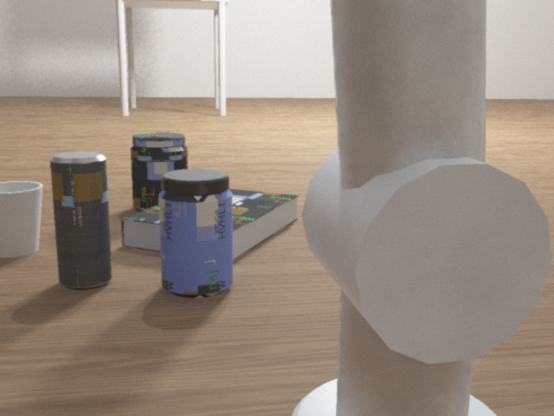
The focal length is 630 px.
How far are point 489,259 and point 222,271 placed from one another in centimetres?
37.3

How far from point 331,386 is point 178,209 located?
26.5 cm

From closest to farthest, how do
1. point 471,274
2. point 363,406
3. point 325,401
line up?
point 471,274, point 363,406, point 325,401

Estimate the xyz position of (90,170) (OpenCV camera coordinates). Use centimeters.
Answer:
(-18.0, -3.6, 60.6)

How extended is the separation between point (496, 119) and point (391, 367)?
2.403 metres

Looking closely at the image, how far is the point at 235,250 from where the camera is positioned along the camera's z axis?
0.733m

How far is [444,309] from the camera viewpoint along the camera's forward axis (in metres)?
0.277

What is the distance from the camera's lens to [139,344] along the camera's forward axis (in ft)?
1.691

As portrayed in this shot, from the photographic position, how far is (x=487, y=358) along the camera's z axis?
497 millimetres

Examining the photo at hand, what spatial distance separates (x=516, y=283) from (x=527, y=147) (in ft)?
5.070

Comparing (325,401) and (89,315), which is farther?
(89,315)

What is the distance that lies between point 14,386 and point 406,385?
292mm

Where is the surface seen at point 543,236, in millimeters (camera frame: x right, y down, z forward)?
(119, 13, 278)

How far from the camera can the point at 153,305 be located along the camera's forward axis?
596 mm

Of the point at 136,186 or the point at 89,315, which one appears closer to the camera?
the point at 89,315

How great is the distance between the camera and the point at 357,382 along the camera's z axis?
31.6 centimetres

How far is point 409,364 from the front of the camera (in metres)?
0.300

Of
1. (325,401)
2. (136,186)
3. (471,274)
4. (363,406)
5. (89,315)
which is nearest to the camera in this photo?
(471,274)

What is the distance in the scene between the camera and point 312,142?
5.734 ft

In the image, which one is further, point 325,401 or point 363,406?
point 325,401

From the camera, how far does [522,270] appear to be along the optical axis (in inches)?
11.01

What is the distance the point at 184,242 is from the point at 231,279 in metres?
0.069

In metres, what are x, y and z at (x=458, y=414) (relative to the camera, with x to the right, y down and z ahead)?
(0.092, 0.105, 0.316)
